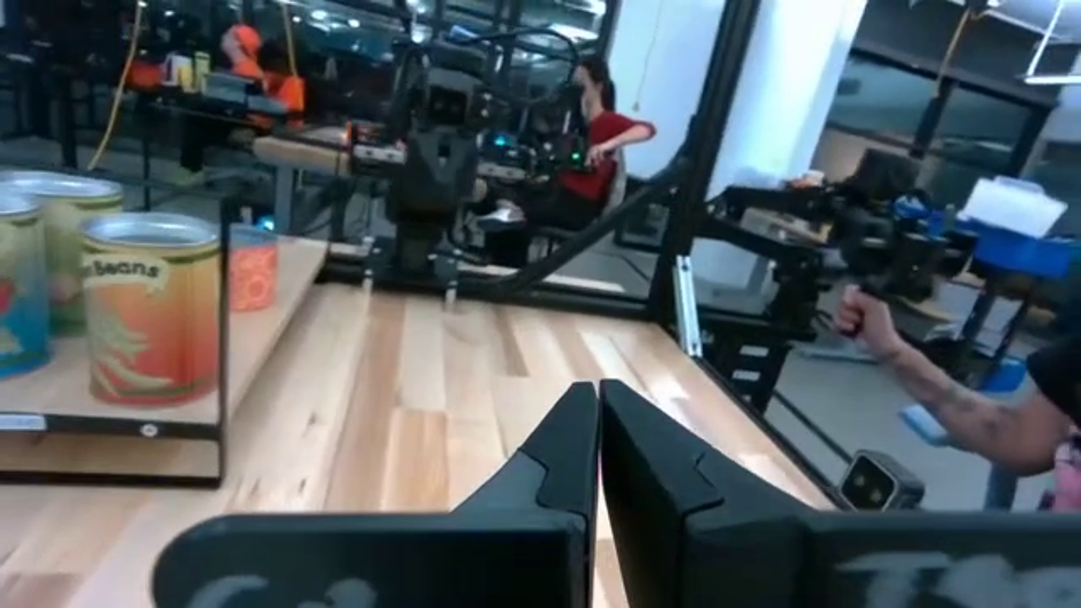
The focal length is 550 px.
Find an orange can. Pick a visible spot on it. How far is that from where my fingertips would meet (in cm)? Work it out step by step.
Where the fingertips would meet: pixel (596, 406), depth ≈ 11.0 cm
Orange can: pixel (254, 244), depth ≈ 46.3 cm
Ahead = object depth - fingertip depth = 46.3 - 11.0 = 35.3 cm
Right of the fingertips ≈ -25.9 cm
Down from the fingertips ≈ -7.6 cm
Distance = √(ahead² + right² + down²) = √(35.3² + (-25.9)² + (-7.6)²) = 44.4 cm
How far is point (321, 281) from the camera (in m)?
0.716
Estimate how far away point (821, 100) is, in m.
4.029
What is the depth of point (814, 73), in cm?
398.3
